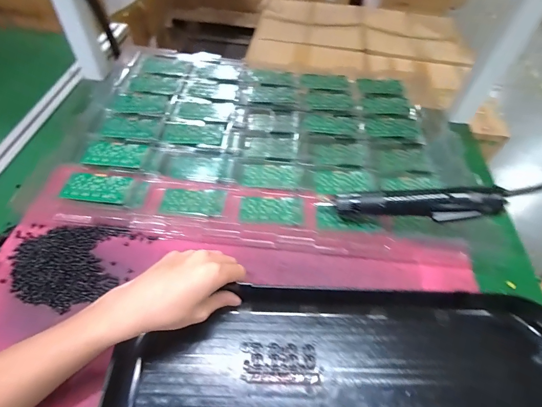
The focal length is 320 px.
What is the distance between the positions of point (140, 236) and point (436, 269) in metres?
0.404

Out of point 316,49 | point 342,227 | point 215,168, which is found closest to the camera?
point 342,227

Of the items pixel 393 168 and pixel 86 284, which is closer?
pixel 86 284

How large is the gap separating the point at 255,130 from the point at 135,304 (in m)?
0.371

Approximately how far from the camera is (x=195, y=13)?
2072mm

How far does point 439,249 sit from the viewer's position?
0.444 meters

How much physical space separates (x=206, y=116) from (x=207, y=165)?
0.392 ft

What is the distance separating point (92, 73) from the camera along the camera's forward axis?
2.113 feet

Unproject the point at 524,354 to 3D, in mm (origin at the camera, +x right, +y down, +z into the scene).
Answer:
(292, 173, 374)

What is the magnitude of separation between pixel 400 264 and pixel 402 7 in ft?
7.429

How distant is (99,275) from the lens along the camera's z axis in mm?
393

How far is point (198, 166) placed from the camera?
0.512 m

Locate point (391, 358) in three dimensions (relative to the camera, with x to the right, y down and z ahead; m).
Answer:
(0.136, 0.174, 0.363)

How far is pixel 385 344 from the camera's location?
1.221ft

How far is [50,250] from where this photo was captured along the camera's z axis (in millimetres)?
396

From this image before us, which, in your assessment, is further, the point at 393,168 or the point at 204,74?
the point at 204,74

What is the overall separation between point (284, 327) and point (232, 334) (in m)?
0.061

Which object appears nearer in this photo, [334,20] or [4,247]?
[4,247]

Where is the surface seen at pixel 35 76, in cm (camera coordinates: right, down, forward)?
(-84.1, -45.1, 111.6)

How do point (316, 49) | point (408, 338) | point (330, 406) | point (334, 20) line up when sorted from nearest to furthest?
point (330, 406), point (408, 338), point (316, 49), point (334, 20)

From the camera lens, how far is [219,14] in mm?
2135

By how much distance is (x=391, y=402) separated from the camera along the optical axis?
333 mm

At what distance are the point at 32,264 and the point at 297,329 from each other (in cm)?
33.2
